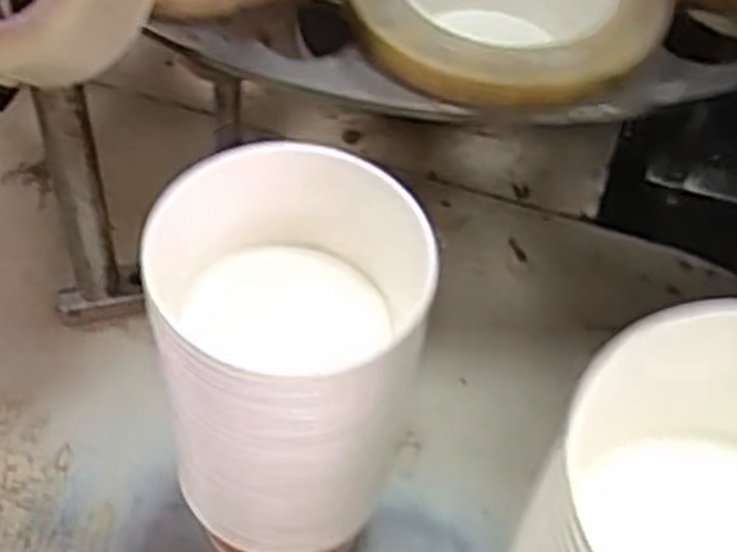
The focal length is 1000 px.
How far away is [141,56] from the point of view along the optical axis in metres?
0.798

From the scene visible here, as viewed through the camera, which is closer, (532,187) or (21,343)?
(21,343)

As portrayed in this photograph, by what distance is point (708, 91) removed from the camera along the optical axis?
21.37 inches

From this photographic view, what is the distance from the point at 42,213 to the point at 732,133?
49.5 centimetres

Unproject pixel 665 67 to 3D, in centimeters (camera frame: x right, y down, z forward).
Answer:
(14.8, -10.5, 53.6)

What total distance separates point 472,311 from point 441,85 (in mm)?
219

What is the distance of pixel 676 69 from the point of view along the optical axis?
1.765 feet

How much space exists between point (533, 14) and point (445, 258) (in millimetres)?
181

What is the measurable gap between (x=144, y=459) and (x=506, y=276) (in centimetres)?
28.2

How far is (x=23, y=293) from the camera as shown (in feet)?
2.195

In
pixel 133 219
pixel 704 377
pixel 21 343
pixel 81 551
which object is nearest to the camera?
pixel 704 377

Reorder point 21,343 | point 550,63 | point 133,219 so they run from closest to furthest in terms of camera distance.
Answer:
point 550,63
point 21,343
point 133,219

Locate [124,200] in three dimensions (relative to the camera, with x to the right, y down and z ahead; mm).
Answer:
(-177, -55, 714)

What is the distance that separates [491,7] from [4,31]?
0.960 feet

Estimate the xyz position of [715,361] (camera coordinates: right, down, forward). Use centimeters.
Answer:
(10.3, 2.6, 31.7)

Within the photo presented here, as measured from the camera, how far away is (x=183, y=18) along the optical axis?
55.0 centimetres

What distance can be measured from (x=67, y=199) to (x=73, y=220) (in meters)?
0.018

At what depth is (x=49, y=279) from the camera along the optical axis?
67.7cm

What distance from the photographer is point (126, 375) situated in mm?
636

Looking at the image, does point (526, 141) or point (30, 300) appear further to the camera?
point (526, 141)

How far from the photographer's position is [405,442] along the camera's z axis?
62.7 centimetres

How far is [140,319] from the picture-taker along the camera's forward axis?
66.1cm

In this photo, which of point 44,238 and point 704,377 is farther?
point 44,238
